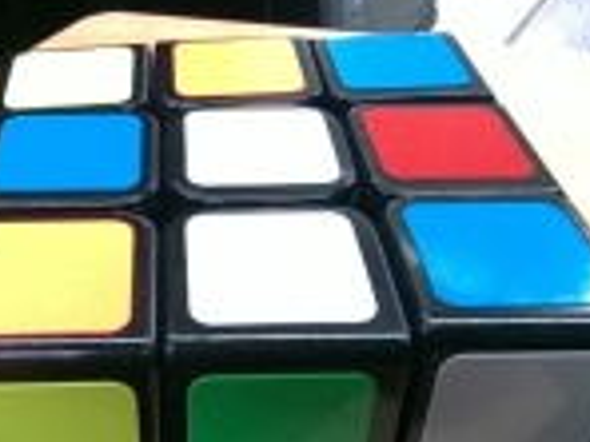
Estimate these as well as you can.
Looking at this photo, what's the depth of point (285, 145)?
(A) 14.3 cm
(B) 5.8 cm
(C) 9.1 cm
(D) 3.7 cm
(C)
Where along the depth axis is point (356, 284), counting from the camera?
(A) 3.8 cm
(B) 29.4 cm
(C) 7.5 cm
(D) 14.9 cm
(C)
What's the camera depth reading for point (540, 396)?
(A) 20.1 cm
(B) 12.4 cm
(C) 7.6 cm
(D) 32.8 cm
(C)
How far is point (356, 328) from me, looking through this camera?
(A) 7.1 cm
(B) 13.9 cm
(A)
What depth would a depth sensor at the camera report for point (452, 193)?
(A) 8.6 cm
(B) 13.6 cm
(A)
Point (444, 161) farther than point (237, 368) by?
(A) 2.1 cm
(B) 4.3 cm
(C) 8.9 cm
(A)
